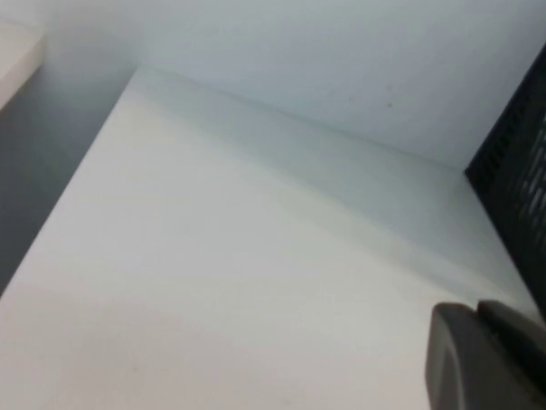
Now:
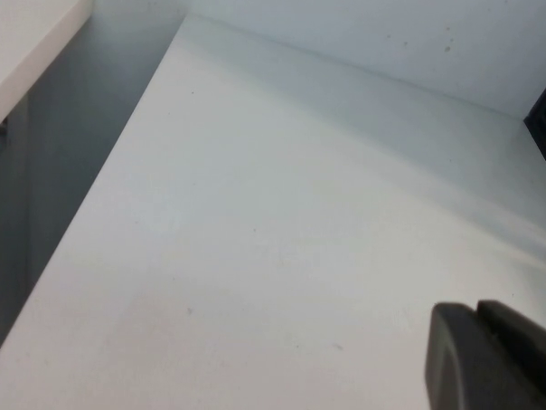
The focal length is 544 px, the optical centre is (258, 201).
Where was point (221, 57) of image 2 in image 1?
[172, 109]
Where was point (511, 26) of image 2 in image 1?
[449, 84]
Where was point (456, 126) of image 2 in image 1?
[400, 178]
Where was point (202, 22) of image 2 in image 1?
[154, 74]
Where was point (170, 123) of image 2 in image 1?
[118, 176]
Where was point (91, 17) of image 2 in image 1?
[41, 67]
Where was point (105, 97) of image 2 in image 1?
[54, 145]
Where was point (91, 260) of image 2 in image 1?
[29, 323]
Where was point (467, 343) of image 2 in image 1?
on the gripper
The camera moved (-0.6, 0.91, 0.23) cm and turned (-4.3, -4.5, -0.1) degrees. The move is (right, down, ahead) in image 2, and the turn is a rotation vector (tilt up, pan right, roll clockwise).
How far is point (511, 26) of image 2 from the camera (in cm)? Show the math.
In image 1: (449, 84)
Lens distortion: small
Corrected for the turn = (449, 84) rotated by (4.3, 4.5, 0.1) degrees = (503, 36)
Parallax in y = 36 − 26 = 10 px
Pixels from centre = 36 − 201 = -165 px
Depth = (focal length × move down − pixels from centre × move ahead) / parallax = (544 × 0.91 − (-165) × 0.23) / 10 = (495.04 − (-37.95)) / 10 = 532.99 / 10 = 53.3 cm
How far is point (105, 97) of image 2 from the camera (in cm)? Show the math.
In image 1: (54, 145)
Lens distortion: small
Corrected for the turn = (54, 145) rotated by (4.3, 4.5, 0.1) degrees = (100, 105)
Parallax in y = 105 − 97 = 8 px, too small to triangulate
Depth ≈ 63.4 cm
